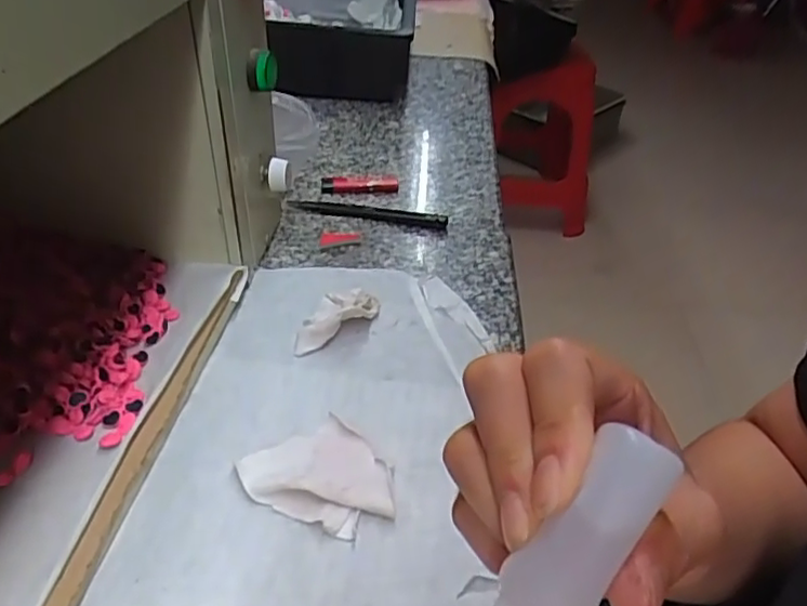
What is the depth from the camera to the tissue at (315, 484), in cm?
36.7
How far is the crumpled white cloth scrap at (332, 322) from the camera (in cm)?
46.2
